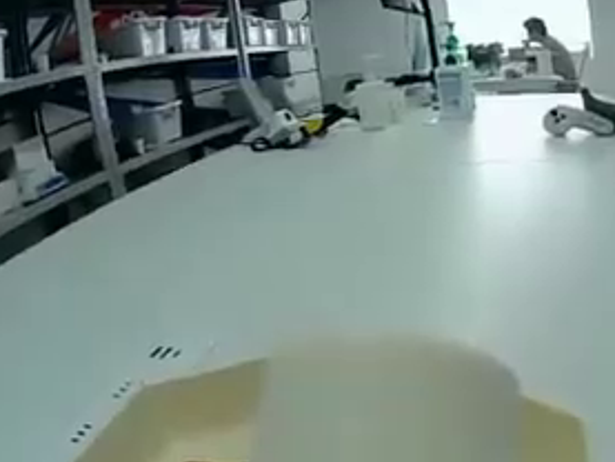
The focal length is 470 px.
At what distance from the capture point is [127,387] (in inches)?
10.66

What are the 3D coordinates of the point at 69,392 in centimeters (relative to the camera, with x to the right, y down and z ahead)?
(-16.7, 10.1, 27.9)

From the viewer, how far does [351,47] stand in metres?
5.044

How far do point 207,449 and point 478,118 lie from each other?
105.4 centimetres

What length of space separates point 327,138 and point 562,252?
0.845 meters

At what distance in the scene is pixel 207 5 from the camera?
345.7 cm

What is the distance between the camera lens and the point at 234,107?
3664 millimetres

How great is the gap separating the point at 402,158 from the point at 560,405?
1.986 feet

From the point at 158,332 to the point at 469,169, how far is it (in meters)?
0.450

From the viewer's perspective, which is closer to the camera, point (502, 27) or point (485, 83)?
point (485, 83)

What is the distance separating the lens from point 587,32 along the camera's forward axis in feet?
14.156

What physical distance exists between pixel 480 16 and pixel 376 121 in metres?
4.609

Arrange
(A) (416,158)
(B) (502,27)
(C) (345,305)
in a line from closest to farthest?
(C) (345,305) → (A) (416,158) → (B) (502,27)

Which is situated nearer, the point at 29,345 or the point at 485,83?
the point at 29,345

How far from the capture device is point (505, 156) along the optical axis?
646 mm

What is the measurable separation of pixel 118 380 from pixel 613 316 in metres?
0.312

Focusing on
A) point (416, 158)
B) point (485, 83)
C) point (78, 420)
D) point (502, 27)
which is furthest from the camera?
point (502, 27)

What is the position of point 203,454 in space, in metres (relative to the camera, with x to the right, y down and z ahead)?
(-0.051, 0.098, 0.192)

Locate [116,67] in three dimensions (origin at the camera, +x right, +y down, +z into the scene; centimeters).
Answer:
(-103.5, -87.8, 225.4)

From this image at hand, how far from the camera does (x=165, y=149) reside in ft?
8.316

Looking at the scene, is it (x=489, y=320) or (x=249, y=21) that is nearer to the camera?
(x=489, y=320)

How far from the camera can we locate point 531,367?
20.7cm

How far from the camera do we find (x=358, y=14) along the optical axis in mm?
4920
